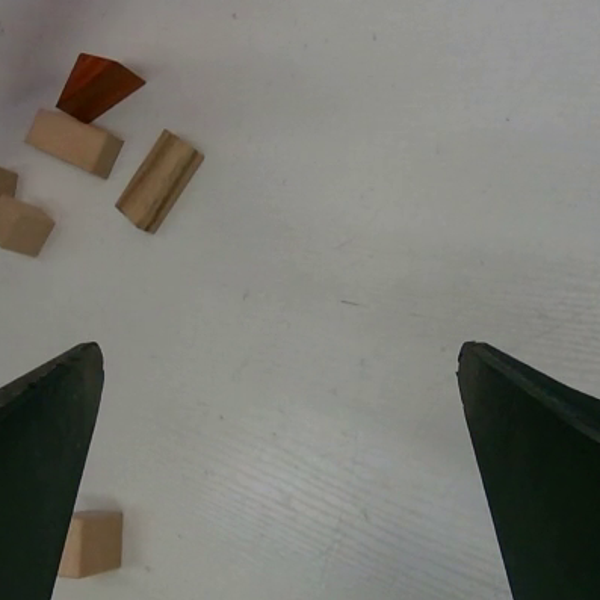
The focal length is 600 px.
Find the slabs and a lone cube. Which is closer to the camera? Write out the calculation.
Slabs: pixel (73, 141), depth ~ 41.4 cm
Lone cube: pixel (94, 546), depth ~ 31.6 cm
Compare the depths: 31.6 < 41.4
Closer to the camera: lone cube
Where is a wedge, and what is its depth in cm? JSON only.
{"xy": [98, 85], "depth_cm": 40.2}
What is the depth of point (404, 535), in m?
0.256
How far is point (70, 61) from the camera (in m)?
0.463
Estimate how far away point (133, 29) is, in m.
0.433
